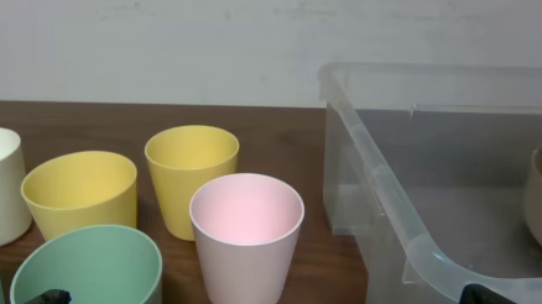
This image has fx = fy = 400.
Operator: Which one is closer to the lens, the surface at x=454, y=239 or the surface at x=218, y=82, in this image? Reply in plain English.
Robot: Looks like the surface at x=454, y=239.
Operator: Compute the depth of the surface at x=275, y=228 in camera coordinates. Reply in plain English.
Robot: The surface at x=275, y=228 sits about 0.296 metres away.
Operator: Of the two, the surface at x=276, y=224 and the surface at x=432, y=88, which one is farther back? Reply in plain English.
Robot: The surface at x=432, y=88.
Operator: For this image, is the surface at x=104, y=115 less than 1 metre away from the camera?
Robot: yes
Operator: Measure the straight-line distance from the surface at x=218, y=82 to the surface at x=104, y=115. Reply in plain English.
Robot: It comes to 0.167 metres.
